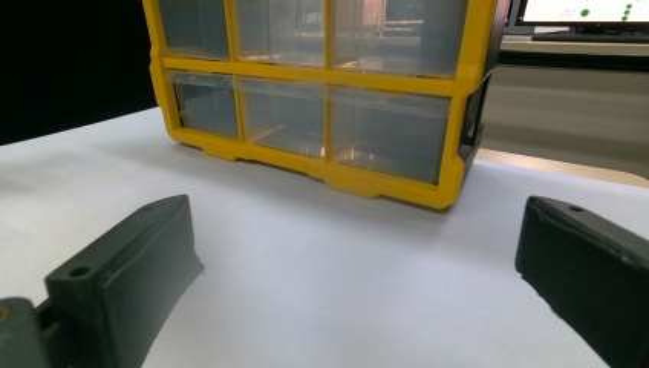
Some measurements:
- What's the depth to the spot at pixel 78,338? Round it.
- 0.06 meters
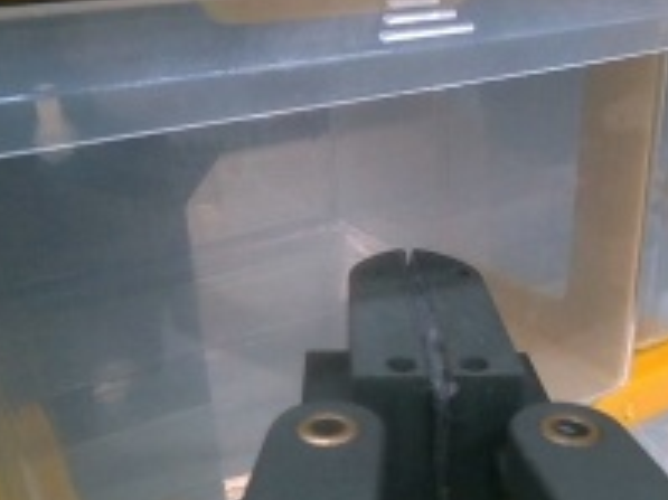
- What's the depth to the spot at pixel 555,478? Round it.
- 0.07 meters
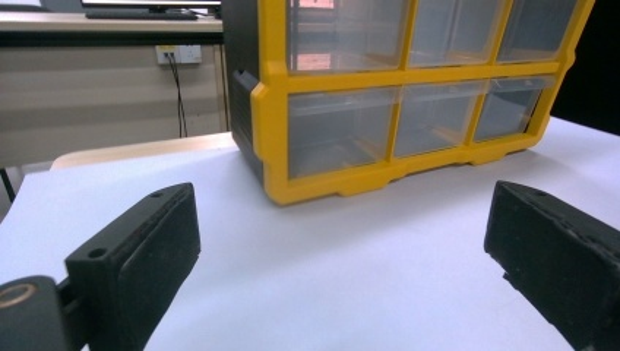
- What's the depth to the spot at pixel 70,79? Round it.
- 1.17 meters
